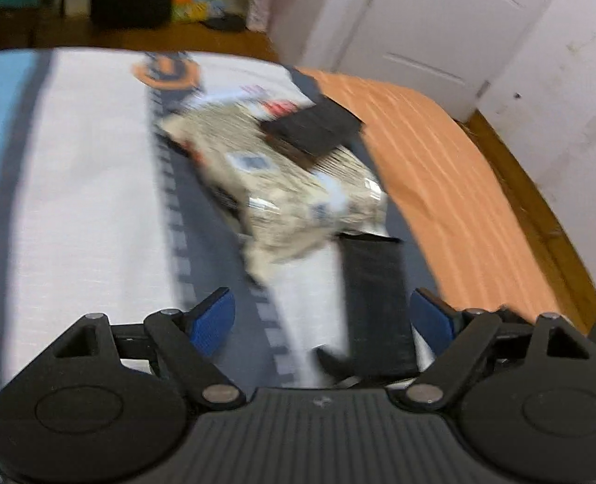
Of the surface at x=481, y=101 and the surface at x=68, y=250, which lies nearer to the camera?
the surface at x=68, y=250

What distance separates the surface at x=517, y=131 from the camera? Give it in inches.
52.2 inches

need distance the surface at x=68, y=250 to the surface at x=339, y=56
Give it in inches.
47.5 inches

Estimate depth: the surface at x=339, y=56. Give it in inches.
45.1 inches

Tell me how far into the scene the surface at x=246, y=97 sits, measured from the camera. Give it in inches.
11.8 inches

